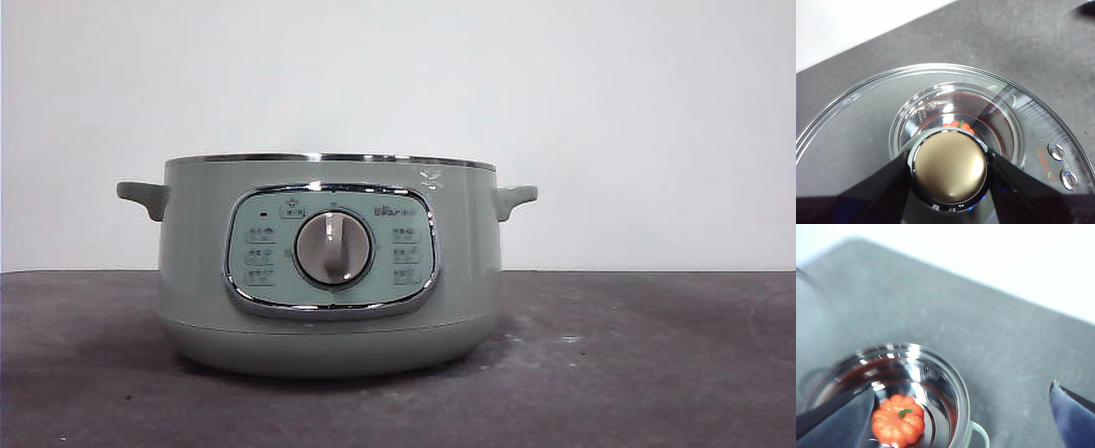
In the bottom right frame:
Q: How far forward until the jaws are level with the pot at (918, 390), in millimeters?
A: The pot at (918, 390) is 287 millimeters ahead.
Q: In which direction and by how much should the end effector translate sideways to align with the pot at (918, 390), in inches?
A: 3.2 inches left, roughly.
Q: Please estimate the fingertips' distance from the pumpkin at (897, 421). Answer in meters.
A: approx 0.272 meters
